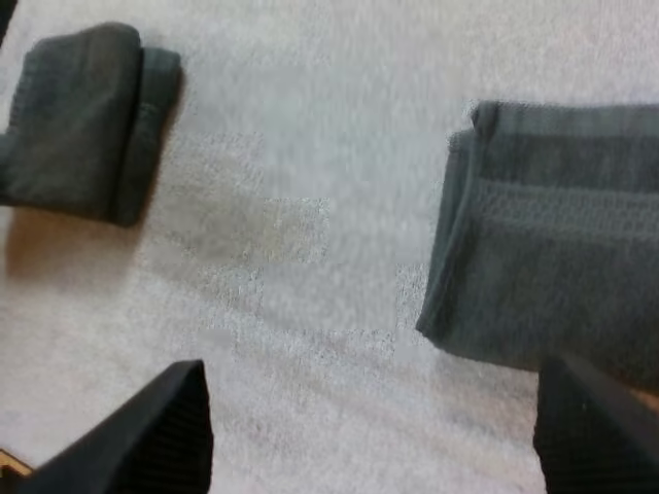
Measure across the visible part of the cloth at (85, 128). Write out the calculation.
Physical size ≈ 15.6 cm
Opposite edges: (62, 211), (115, 23)
Apparent size = √((115 − 62)² + (211 − 23)²) = 195 px
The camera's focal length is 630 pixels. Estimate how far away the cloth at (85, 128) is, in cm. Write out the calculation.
Distance from the camera = focal length × physical size ÷ apparent size = 630 × 15.6 ÷ 195 = 50.4 cm
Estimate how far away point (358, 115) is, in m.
0.460
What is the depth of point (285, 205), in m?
0.472
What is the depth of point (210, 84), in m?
0.525
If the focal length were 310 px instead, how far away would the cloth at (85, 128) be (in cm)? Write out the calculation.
Distance from the camera = focal length × physical size ÷ apparent size = 310 × 15.6 ÷ 195 = 24.8 cm
